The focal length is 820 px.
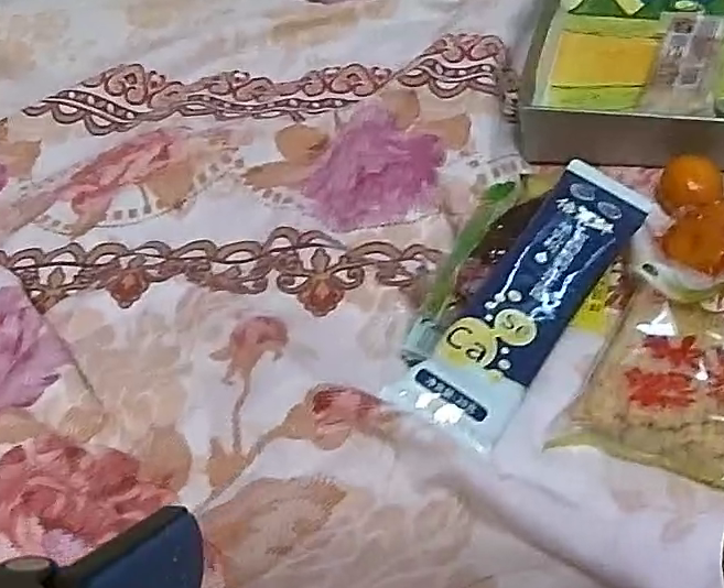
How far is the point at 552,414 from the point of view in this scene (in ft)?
0.965

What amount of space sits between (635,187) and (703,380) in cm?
16.0

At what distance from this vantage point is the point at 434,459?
0.869 feet

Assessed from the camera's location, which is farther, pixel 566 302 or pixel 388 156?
pixel 388 156

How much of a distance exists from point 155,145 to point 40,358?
0.579 feet

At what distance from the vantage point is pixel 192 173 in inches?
17.34

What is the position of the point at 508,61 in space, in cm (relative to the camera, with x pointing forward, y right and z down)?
(48.1, 8.7, -14.3)

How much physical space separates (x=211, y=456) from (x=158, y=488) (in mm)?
23

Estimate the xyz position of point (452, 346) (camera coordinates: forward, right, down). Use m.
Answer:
(0.299, 0.033, 0.019)

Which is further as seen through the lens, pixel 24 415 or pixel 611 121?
pixel 611 121

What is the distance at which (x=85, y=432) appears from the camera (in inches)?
12.22

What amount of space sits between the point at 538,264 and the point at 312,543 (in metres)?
0.149

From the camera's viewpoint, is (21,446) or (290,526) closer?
(290,526)

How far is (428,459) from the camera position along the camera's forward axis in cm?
26.6

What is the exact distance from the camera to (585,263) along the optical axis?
338mm

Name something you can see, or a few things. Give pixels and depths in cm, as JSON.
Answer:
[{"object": "dark blue packet", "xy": [522, 305], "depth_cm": 31.6}]

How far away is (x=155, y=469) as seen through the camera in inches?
11.62

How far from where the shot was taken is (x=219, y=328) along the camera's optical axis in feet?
1.122
